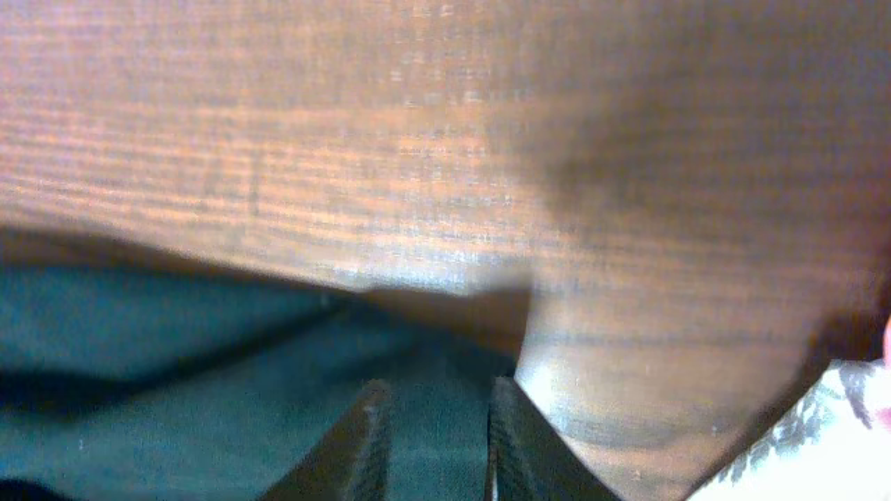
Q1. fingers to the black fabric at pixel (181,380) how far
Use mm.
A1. 162

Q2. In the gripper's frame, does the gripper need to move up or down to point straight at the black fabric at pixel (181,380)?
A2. down

